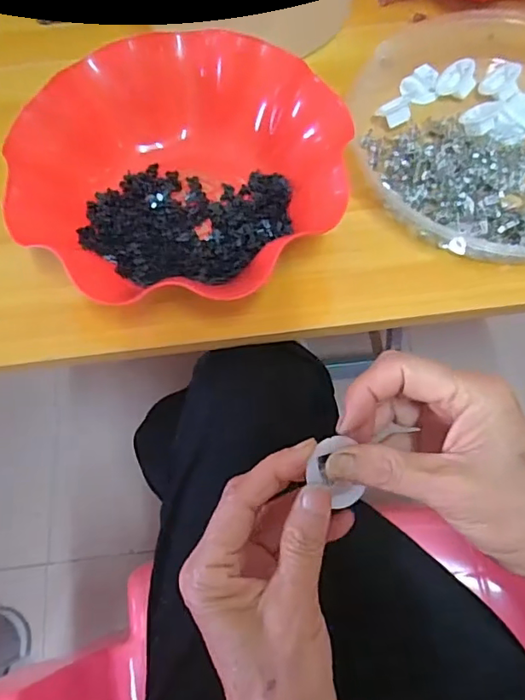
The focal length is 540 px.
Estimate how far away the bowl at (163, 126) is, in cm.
38.2
